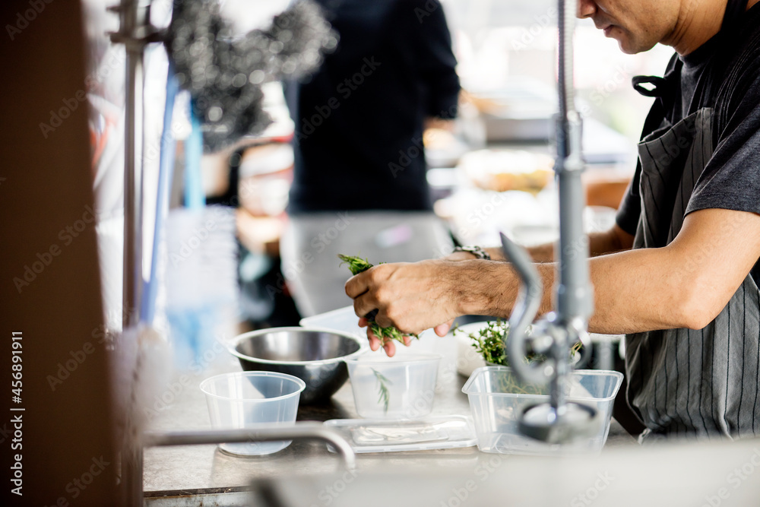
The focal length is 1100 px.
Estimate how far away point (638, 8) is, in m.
1.319
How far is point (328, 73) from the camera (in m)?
2.088
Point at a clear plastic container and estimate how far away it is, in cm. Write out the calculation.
Position in the image: (517, 397)
Opposite edges: (471, 410), (611, 406)
Span in pixels = sqrt((611 - 471)**2 + (410 - 406)**2) = 140 px
Real span ~ 15.9 cm
Depth = focal length * real span / span in pixels = 1100 * 15.9 / 140 = 124.9 cm
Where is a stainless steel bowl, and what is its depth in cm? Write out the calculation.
Position in the image: (299, 356)
Opposite edges: (232, 344), (345, 364)
Span in pixels = sqrt((345 - 232)**2 + (364 - 344)**2) = 115 px
Real span ~ 14.8 cm
Depth = focal length * real span / span in pixels = 1100 * 14.8 / 115 = 141.6 cm
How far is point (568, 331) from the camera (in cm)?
88.7
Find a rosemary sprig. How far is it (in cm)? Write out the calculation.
Position in the image: (373, 325)
Opposite edges: (349, 255), (402, 343)
Span in pixels = sqrt((402 - 349)**2 + (343 - 255)**2) = 103 px
Real span ~ 12.5 cm
Depth = focal length * real span / span in pixels = 1100 * 12.5 / 103 = 133.5 cm
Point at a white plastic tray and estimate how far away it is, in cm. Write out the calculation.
Position in the image: (406, 434)
Opposite edges: (324, 425), (473, 432)
Span in pixels = sqrt((473 - 324)**2 + (432 - 425)**2) = 149 px
Real span ~ 17.3 cm
Depth = focal length * real span / span in pixels = 1100 * 17.3 / 149 = 127.7 cm
